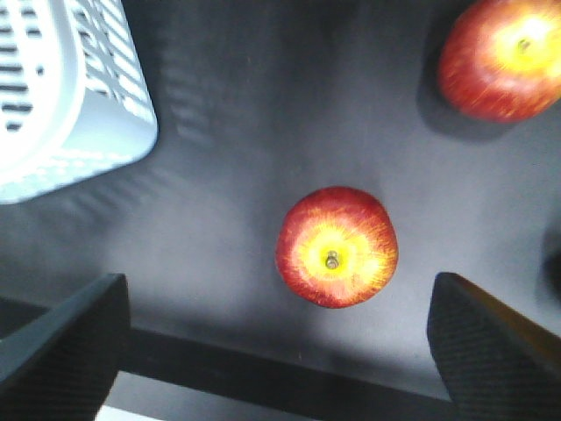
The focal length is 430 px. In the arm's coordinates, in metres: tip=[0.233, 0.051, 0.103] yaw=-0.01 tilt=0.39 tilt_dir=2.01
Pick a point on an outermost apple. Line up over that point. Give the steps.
Outermost apple: at (336, 256)
Going straight down, the gripper lands at: (315, 249)
Gap right in the picture ≈ 0.012 m
Gap up in the picture ≈ -0.004 m
Picture right, in the arm's axes = (cos(yaw), sin(yaw)) = (cos(-0.01), sin(-0.01)) = (1.000, -0.010)
Picture up, in the arm's axes = (-sin(yaw), cos(yaw)) = (0.010, 1.000)
Move = gap right × picture right + gap up × picture up = 0.012 × (1.000, -0.010) + (-0.004) × (0.010, 1.000) = (0.012, -0.004) m
Target = tip + move = (0.233, 0.051) + (0.012, -0.004) = (0.245, 0.047) m
Distance to move = √(0.012² + (-0.004)²) = 0.013 m
Lined up before the move (within 0.02 m)? 0.013 < 0.02, so yes
